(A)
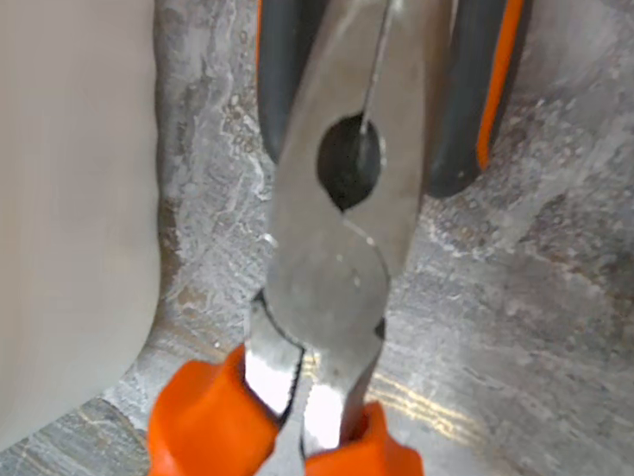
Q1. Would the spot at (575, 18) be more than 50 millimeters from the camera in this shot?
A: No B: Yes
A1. B

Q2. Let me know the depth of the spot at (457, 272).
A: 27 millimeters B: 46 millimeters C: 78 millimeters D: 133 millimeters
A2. D

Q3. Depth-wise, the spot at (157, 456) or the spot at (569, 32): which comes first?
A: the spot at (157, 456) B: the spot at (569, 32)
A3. A

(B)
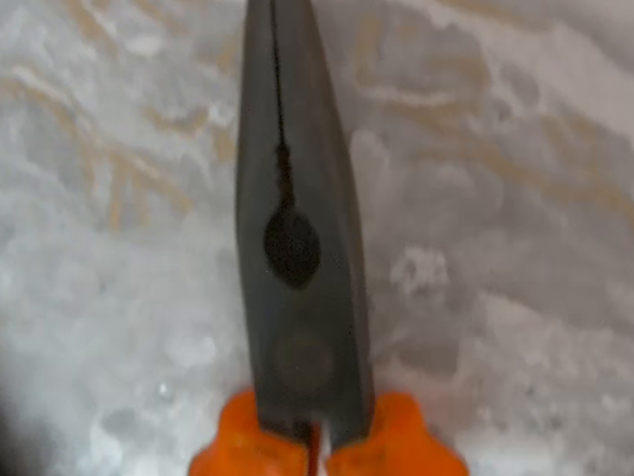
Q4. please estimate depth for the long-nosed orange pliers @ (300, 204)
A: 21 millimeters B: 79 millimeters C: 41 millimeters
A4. B

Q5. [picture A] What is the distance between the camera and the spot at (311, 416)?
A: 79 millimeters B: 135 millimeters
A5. A

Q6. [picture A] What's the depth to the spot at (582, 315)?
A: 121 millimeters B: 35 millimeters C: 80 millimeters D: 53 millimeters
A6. A

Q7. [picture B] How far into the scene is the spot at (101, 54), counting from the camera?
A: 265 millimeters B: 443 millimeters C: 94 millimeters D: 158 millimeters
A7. C

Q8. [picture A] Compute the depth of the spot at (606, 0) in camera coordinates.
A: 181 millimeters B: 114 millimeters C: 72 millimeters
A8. B

